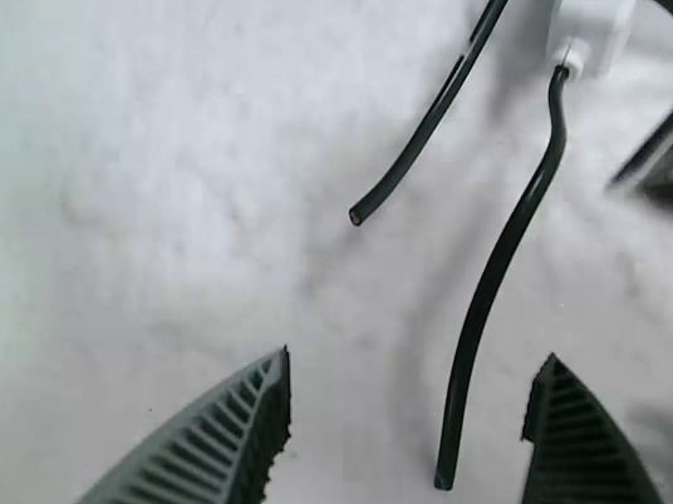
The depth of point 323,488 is 0.151 m.
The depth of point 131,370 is 0.160 m.
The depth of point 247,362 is 0.157 m.
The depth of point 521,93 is 0.157 m.
